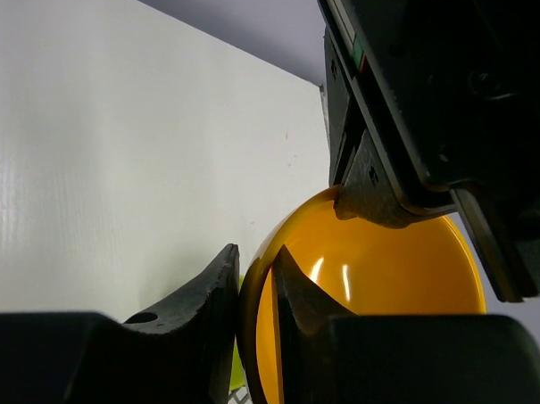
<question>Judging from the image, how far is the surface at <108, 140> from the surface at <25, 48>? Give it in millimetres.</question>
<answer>108</answer>
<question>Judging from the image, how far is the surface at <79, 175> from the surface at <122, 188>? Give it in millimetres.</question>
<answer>43</answer>
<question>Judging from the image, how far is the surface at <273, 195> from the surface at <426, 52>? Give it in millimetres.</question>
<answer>488</answer>
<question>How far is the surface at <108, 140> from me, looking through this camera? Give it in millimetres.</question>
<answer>367</answer>
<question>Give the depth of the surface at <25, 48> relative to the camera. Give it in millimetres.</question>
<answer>327</answer>
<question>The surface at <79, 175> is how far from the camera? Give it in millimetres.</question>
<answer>338</answer>
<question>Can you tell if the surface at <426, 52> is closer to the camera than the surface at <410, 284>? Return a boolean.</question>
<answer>true</answer>
